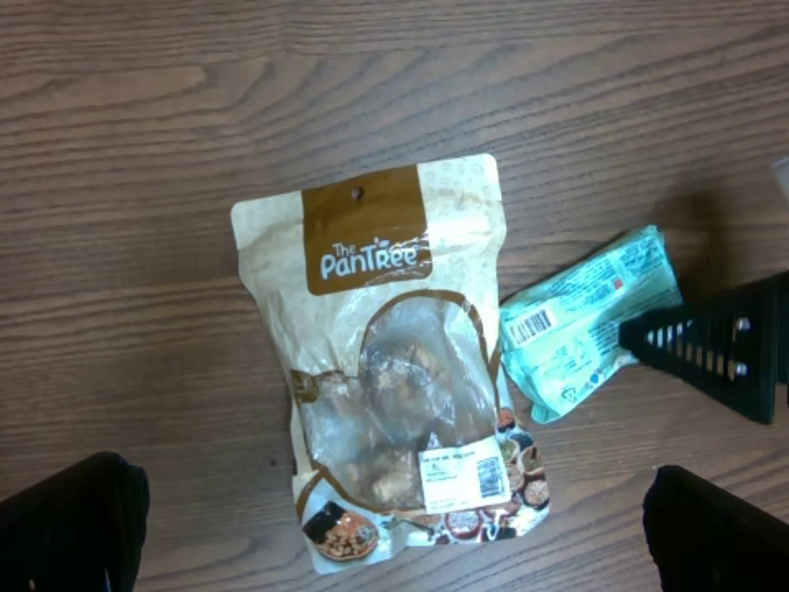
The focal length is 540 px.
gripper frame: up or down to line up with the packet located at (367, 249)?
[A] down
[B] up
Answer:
A
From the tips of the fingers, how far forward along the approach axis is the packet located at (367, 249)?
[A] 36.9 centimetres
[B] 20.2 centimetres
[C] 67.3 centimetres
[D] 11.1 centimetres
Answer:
B
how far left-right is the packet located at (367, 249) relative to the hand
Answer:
Left 1.4 centimetres.
